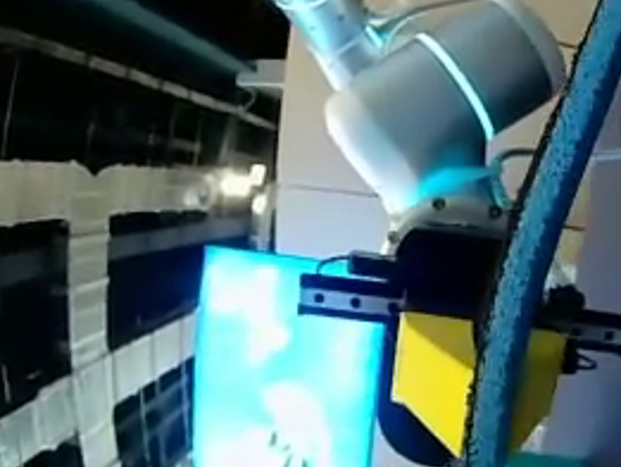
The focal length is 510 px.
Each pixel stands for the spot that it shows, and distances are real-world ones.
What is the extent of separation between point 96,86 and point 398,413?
523.0 centimetres

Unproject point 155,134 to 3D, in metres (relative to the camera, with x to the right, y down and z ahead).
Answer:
(-1.801, -1.143, 5.492)

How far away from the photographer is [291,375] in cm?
160.0

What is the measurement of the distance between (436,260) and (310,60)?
2.216m

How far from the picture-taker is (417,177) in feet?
1.157

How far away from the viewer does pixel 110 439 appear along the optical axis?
4.992 metres

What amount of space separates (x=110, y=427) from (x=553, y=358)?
5776mm

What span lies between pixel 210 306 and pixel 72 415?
3881mm

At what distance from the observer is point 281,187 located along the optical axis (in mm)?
2422

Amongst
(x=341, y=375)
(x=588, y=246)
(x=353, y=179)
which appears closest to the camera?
(x=588, y=246)

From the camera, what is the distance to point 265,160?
6927 mm

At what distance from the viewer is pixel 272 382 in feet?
5.298

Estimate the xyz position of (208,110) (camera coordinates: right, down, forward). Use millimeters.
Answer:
(-1353, -1543, 6180)

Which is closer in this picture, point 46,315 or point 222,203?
point 46,315

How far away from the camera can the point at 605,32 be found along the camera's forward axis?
0.213 ft

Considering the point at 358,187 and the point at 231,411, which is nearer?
the point at 231,411

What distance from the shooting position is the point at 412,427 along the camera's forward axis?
0.717ft

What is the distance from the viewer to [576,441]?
2.190 ft

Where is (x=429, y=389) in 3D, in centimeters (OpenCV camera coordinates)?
(2.9, 3.8, 11.7)

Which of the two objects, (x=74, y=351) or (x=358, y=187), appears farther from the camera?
(x=74, y=351)

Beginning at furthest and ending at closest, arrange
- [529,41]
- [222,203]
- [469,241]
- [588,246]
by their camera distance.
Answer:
[222,203], [588,246], [529,41], [469,241]

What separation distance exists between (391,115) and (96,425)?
5480 millimetres

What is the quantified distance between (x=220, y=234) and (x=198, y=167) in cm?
95.2
